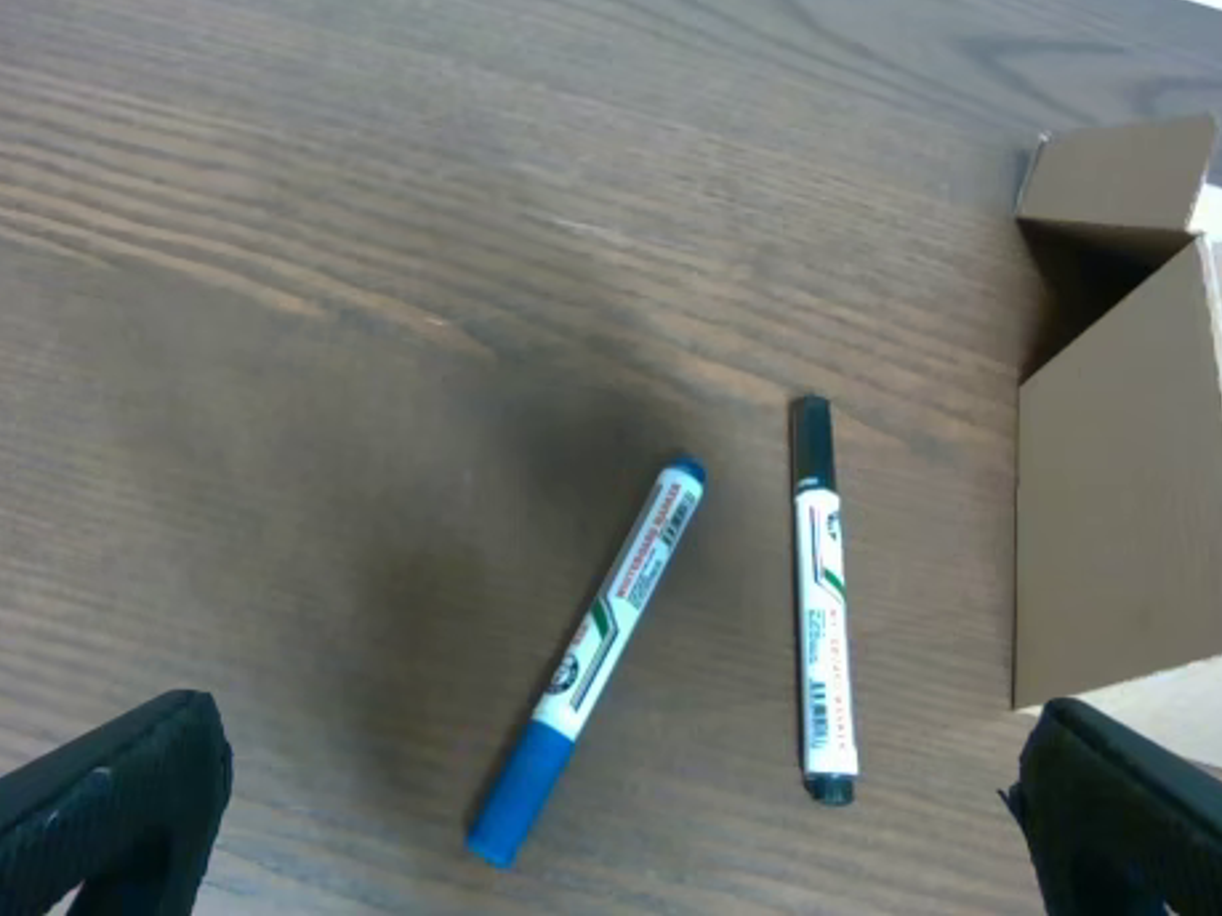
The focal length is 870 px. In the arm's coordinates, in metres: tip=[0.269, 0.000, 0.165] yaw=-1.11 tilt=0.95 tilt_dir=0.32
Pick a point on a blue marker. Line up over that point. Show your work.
Blue marker: at (539, 760)
Spot straight below the gripper: (498, 829)
Offset right in the image ≈ 0.011 m
Offset up in the image ≈ 0.018 m
Image right, in the arm's axes = (cos(yaw), sin(yaw)) = (cos(-1.11), sin(-1.11)) = (0.445, -0.896)
Image up, in the arm's axes = (-sin(yaw), cos(yaw)) = (0.896, 0.445)
Move = offset right · image right + offset up · image up = 0.011 · (0.445, -0.896) + 0.018 · (0.896, 0.445) = (0.021, -0.002) m
Target = tip + move = (0.269, 0.000) + (0.021, -0.002) = (0.290, -0.002) m
Length of the move = √(0.021² + (-0.002)²) = 0.021 m
Lined up to begin with (within 0.02 m)? 0.021 ≥ 0.02, so no
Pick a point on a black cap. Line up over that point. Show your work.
Black cap: at (810, 414)
Spot straight below the gripper: (498, 829)
Offset right in the image ≈ 0.105 m
Offset up in the image ≈ 0.141 m
Image right, in the arm's axes = (cos(yaw), sin(yaw)) = (cos(-1.11), sin(-1.11)) = (0.445, -0.896)
Image up, in the arm's axes = (-sin(yaw), cos(yaw)) = (0.896, 0.445)
Move = offset right · image right + offset up · image up = 0.105 · (0.445, -0.896) + 0.141 · (0.896, 0.445) = (0.173, -0.031) m
Target = tip + move = (0.269, 0.000) + (0.173, -0.031) = (0.442, -0.031) m
Length of the move = √(0.173² + (-0.031)²) = 0.176 m
Lined up to begin with (within 0.02 m)? 0.176 ≥ 0.02, so no
